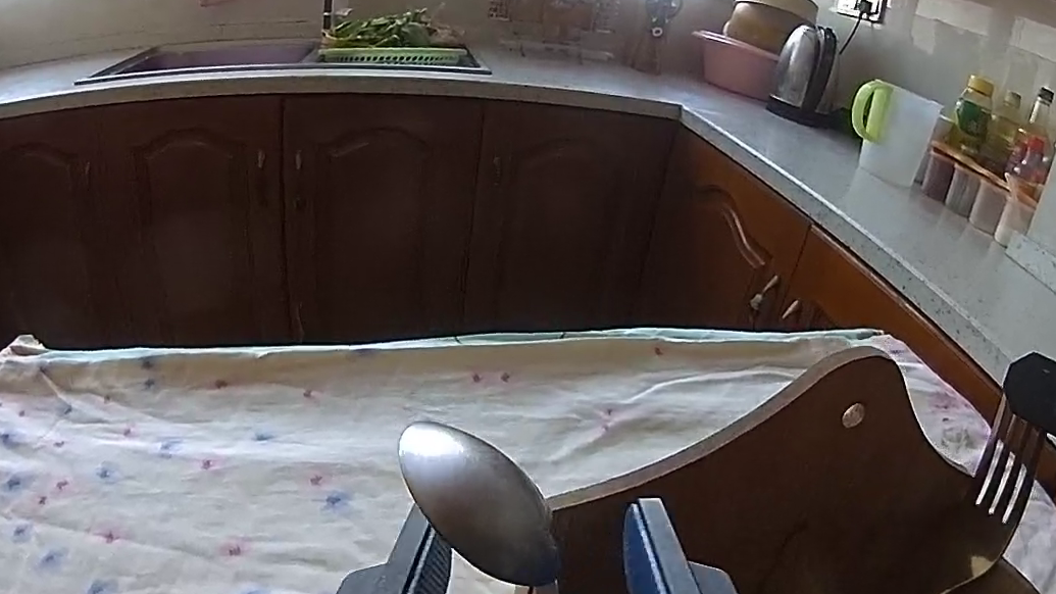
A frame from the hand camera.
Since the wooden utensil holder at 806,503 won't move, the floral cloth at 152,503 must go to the right in the image to meet it.
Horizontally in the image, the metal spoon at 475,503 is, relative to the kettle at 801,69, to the left.
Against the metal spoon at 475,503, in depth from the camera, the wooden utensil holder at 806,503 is farther.
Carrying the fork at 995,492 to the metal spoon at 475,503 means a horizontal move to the left in the frame.
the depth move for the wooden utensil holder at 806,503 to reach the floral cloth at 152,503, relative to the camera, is farther
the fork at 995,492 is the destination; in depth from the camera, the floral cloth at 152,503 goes closer
